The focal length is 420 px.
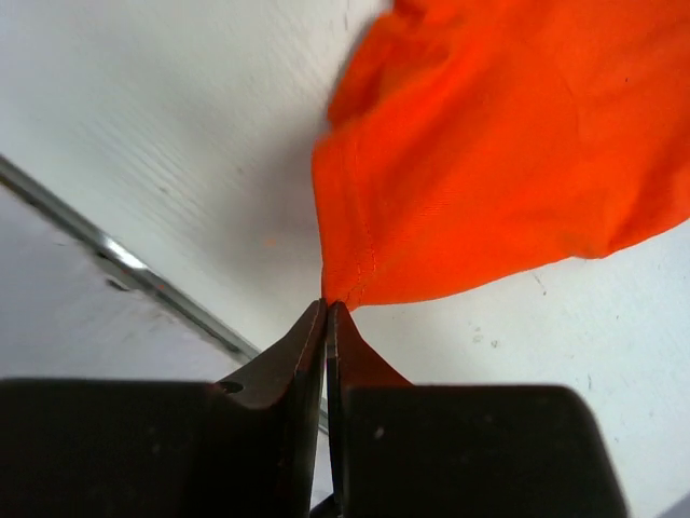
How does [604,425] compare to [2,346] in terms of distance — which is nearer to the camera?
[2,346]

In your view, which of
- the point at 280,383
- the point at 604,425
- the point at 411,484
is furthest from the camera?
the point at 604,425

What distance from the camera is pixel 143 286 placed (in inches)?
8.70

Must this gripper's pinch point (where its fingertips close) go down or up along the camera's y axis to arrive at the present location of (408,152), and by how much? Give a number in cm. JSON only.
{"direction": "up", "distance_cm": 7.5}

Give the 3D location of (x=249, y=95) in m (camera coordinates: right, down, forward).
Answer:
(-0.046, -0.081, 0.201)

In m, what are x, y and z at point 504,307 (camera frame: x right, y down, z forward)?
(0.107, 0.028, 0.283)

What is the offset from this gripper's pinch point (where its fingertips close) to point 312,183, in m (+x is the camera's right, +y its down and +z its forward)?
(-0.011, -0.059, 0.073)

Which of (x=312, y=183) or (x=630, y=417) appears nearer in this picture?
(x=312, y=183)

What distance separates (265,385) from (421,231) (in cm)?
16.9

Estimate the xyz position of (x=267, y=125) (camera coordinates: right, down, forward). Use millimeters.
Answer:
(-38, -69, 208)

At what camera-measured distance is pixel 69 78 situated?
0.182 m

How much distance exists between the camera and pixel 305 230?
0.761 ft

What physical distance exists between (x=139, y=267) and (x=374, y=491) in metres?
0.219

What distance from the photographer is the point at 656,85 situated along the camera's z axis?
0.783ft

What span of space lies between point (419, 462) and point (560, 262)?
285 millimetres

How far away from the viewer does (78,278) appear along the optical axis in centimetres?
21.0

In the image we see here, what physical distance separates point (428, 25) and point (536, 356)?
0.233 meters

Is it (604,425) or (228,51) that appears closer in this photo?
(228,51)

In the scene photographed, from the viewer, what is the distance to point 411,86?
20.1cm

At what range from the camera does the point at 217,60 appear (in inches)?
7.57

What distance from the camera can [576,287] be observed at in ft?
0.953

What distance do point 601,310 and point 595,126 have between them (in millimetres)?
136

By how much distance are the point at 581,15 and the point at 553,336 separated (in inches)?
7.95

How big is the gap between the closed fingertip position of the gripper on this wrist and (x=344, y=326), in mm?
32

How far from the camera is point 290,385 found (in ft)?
0.253

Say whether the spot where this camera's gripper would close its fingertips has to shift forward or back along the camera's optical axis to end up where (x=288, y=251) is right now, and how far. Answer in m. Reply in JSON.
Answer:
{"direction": "forward", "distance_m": 0.085}

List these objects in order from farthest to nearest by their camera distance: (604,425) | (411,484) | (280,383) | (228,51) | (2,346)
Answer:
(604,425)
(2,346)
(228,51)
(280,383)
(411,484)
